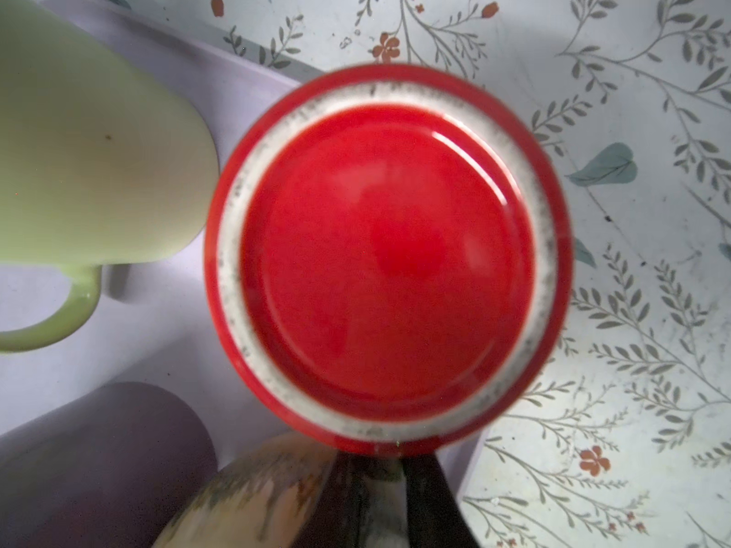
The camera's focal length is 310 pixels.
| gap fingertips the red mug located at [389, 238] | 0.06m |
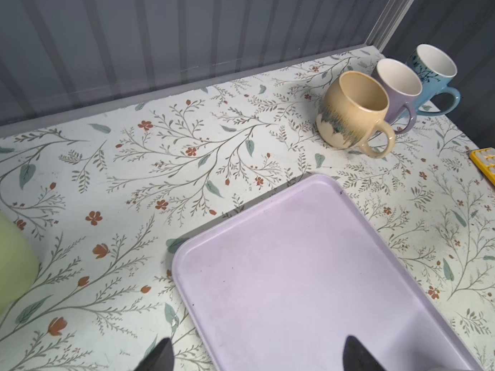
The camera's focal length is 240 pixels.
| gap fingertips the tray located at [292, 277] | 0.21m |
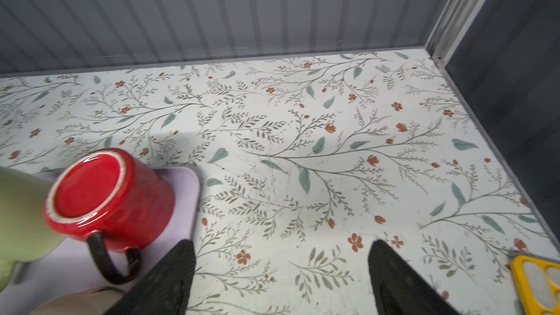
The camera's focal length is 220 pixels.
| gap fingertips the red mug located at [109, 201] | 0.19m |
